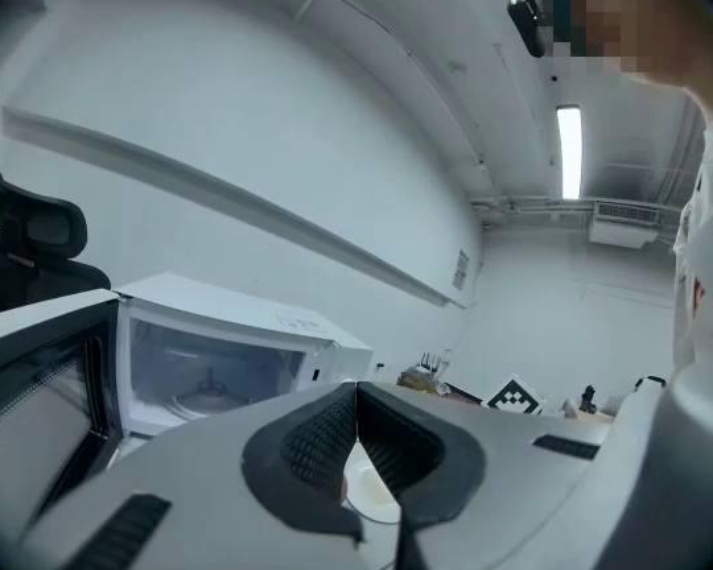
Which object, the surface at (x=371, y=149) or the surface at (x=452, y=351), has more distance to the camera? The surface at (x=452, y=351).
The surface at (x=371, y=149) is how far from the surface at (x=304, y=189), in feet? 2.5 ft.
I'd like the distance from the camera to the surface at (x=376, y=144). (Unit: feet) 5.0 ft.
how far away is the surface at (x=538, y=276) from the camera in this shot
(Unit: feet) 8.1 ft.
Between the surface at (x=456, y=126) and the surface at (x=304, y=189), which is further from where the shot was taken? The surface at (x=456, y=126).
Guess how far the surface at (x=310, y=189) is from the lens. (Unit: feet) 4.1 ft.
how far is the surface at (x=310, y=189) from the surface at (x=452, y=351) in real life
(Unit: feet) 11.0 ft.
